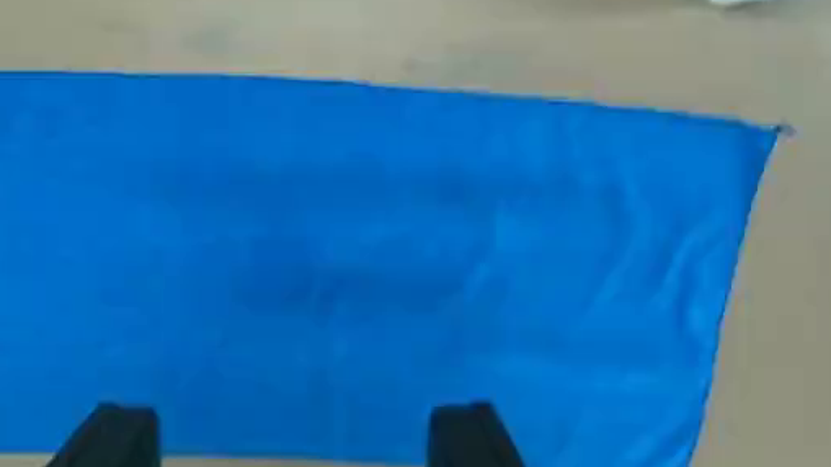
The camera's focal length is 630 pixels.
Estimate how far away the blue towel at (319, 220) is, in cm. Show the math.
True span ≈ 33.9 cm
Opposite edges: (313, 457), (324, 82)
Span in pixels = √((324 − 313)² + (457 − 82)²) = 375 px
Distance = focal length × true span ÷ span in pixels = 630 × 33.9 ÷ 375 = 57.0 cm
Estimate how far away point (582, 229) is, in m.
0.542
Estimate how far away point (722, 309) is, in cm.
56.2
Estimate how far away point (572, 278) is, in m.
0.551
